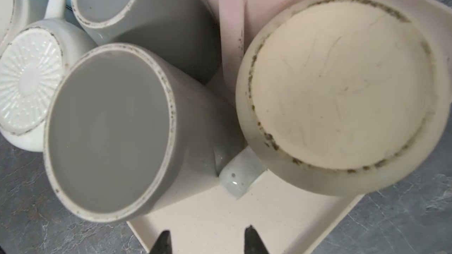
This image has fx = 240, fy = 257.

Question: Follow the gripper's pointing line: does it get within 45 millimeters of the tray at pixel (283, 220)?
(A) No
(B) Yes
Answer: A

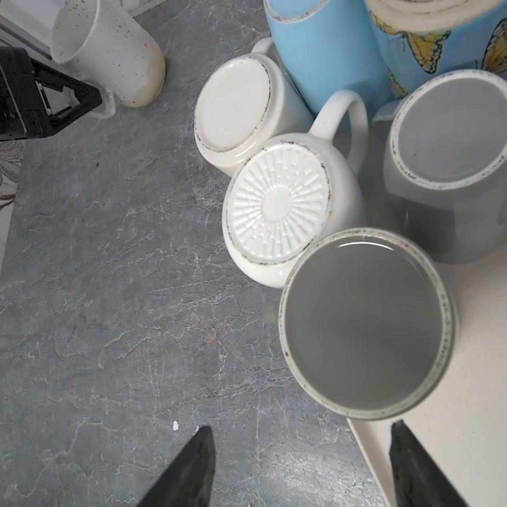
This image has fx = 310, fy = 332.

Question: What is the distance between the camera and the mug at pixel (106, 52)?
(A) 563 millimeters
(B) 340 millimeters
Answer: B

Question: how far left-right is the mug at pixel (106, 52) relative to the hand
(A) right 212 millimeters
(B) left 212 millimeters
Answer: B

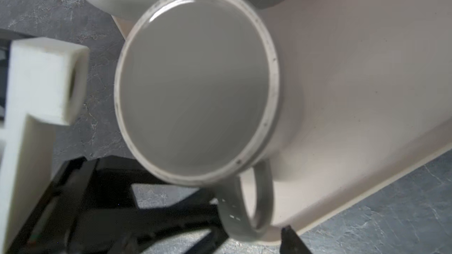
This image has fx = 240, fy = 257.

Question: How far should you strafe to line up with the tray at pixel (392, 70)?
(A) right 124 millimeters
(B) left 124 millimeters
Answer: A

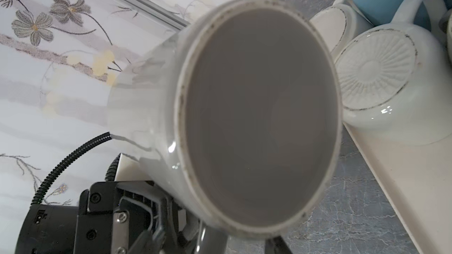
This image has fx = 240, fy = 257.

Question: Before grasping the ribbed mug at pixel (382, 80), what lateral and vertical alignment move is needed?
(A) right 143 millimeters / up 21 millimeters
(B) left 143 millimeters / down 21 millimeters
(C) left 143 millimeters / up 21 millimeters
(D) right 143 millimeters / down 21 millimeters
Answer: A

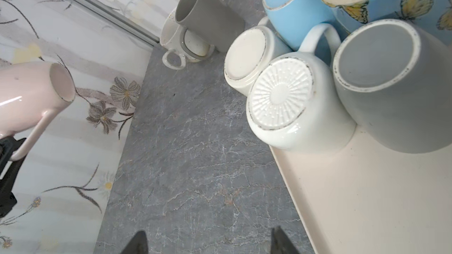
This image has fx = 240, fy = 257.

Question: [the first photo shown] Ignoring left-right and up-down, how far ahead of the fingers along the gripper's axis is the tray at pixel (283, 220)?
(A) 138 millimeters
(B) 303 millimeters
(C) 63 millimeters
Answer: C

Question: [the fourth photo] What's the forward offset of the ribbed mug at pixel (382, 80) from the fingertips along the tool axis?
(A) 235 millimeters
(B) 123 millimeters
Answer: B

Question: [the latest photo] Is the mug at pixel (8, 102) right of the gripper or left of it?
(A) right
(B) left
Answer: B

